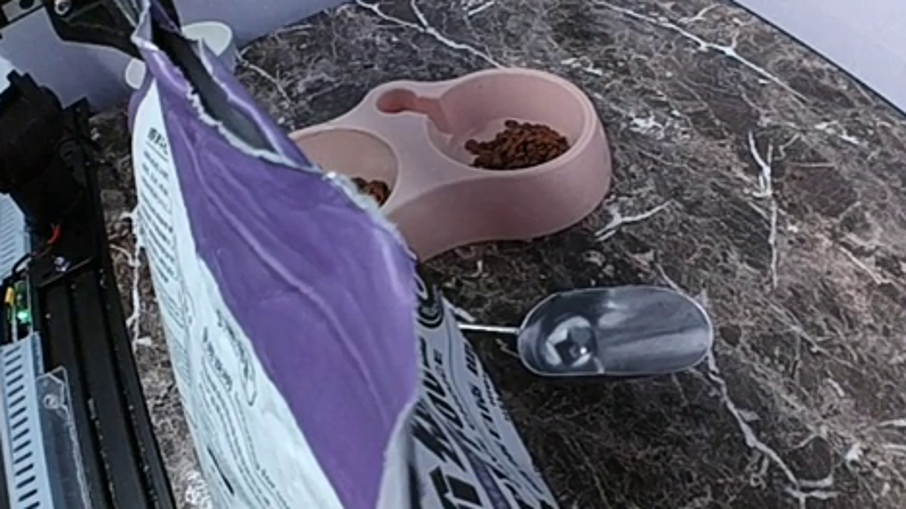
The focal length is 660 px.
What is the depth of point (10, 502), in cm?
40.1
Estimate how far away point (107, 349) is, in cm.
47.7
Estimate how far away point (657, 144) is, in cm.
52.2
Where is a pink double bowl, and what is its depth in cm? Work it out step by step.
Position in the image: (403, 138)
Edge pixels: (362, 179), (603, 134)
Size in the image = sqrt((603 - 362)^2 + (179 - 134)^2) = 245 px
Real size: about 19.3 cm
Distance from the camera = focal length * real size / size in the image = 660 * 19.3 / 245 = 52.0 cm
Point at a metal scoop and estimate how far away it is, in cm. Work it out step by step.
Position in the image: (632, 331)
Edge pixels: (586, 289), (586, 376)
Size in the image = 376 - 289 = 87 px
Real size: about 5.2 cm
Distance from the camera = focal length * real size / size in the image = 660 * 5.2 / 87 = 39.4 cm
